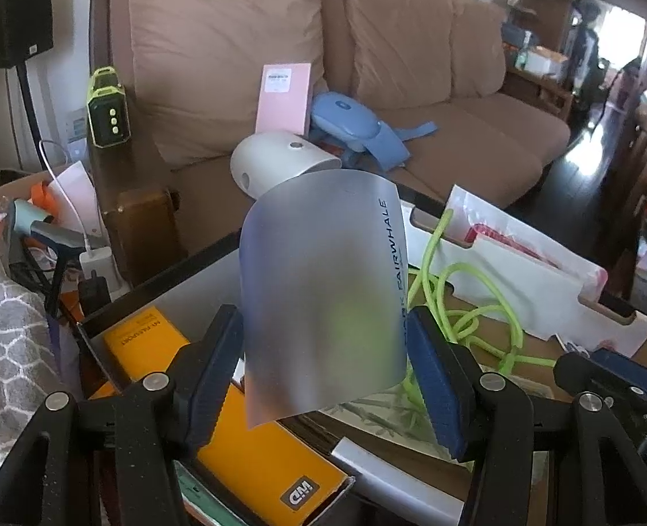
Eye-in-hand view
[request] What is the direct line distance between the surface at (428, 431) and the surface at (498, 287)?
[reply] 12.2 centimetres
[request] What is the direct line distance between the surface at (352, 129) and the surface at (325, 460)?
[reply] 70.5 centimetres
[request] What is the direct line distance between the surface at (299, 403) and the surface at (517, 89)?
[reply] 203.1 centimetres
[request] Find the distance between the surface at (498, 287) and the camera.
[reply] 24.3 centimetres
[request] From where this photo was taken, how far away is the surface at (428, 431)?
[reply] 18.3 centimetres
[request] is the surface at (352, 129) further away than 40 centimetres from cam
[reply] yes
